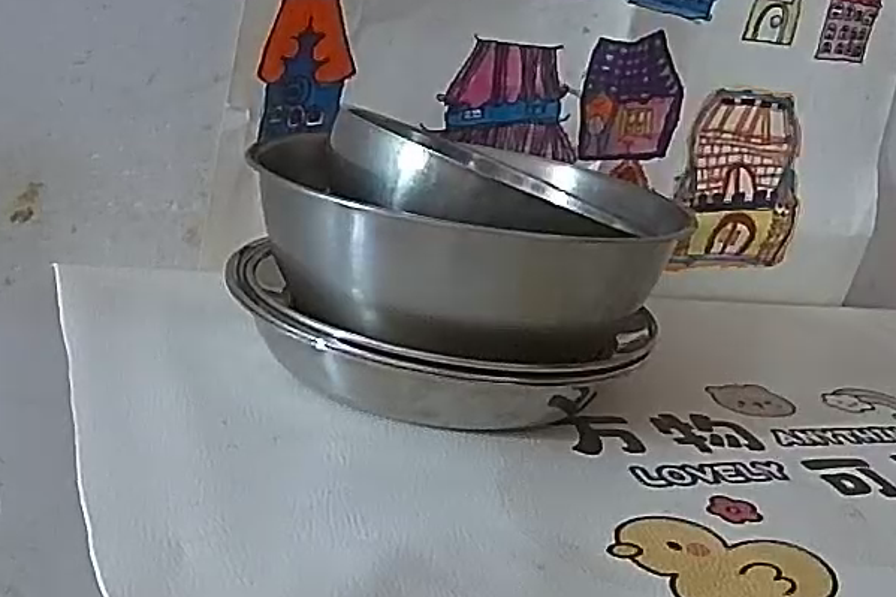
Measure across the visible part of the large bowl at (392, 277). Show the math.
Real span ≈ 13.2 cm
Opposite edges: (264, 215), (636, 310)
Apparent span = √((636 − 264)² + (310 − 215)²) = 384 px
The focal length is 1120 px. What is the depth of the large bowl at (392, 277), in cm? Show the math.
Depth = focal length × real span ÷ apparent span = 1120 × 13.2 ÷ 384 = 38.5 cm
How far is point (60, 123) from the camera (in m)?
0.446
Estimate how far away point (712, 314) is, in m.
0.577
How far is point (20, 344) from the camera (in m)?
0.477
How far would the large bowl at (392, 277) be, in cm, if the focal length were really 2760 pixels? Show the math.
Depth = focal length × real span ÷ apparent span = 2760 × 13.2 ÷ 384 = 94.9 cm
